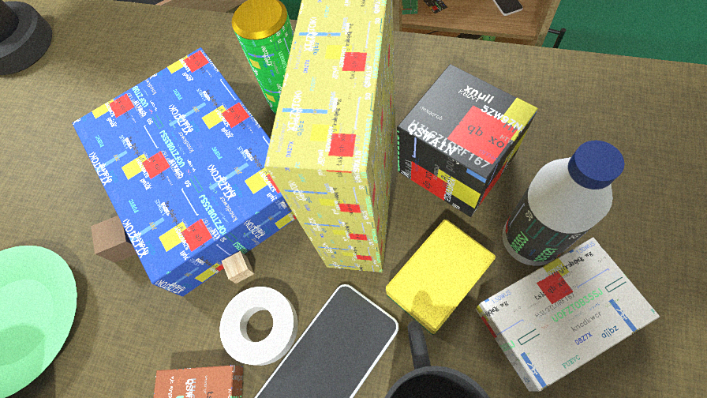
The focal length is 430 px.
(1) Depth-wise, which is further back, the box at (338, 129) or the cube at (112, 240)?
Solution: the cube
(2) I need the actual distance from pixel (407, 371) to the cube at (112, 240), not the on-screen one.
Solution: 31.6 cm
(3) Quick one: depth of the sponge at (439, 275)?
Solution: 38.5 cm
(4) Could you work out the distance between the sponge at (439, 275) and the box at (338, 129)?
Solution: 20.2 cm
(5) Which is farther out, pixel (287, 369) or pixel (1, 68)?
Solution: pixel (1, 68)
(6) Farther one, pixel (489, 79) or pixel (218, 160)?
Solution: pixel (489, 79)
